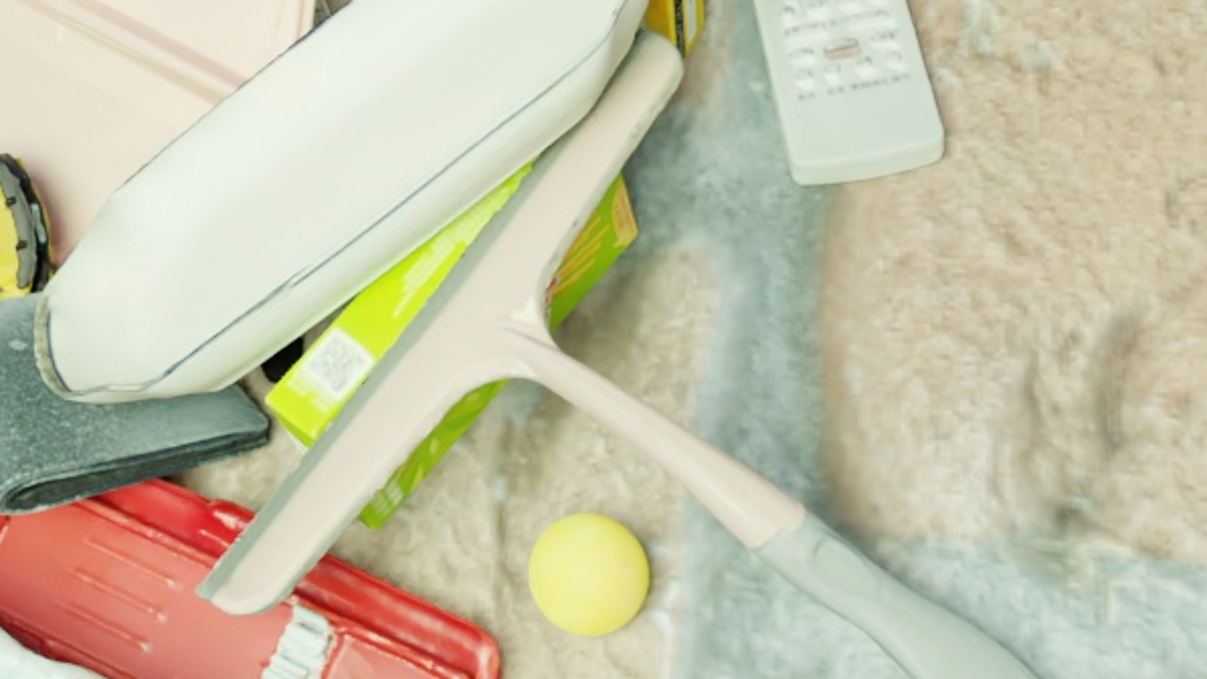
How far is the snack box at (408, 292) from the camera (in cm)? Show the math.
Opposite edges: (632, 206), (359, 516)
Actual size ≈ 14.8 cm
Size in pixels = sqrt((632 - 359)^2 + (516 - 206)^2) = 413 px
Focal length ≈ 1860 px
Depth = focal length * actual size / size in pixels = 1860 * 14.8 / 413 = 66.7 cm
